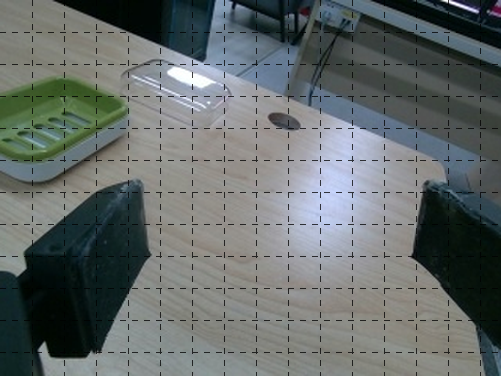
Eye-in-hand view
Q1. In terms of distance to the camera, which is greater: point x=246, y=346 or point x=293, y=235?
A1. Point x=293, y=235.

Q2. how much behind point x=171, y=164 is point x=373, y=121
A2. 1.198 meters.

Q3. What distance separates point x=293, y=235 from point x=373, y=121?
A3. 1.389 meters.

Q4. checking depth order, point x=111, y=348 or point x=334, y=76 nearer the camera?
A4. Point x=111, y=348.

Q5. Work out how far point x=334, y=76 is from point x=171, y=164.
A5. 1.314 meters.

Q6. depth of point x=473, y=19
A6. 1.370 meters.

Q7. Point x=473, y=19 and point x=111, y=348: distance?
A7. 1.736 meters.

